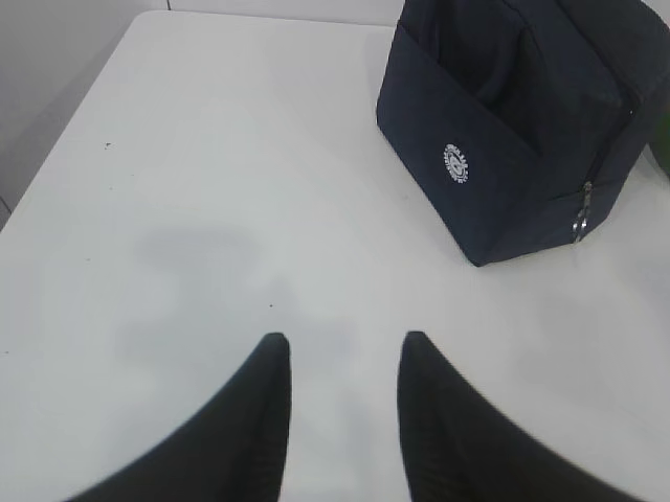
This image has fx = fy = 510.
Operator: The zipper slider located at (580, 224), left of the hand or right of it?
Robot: Right!
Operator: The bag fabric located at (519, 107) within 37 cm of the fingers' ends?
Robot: Yes
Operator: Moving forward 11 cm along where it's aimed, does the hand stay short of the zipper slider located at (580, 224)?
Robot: Yes
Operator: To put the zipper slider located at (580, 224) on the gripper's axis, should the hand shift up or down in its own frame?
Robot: Down
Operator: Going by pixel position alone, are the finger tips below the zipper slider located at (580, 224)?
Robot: Yes
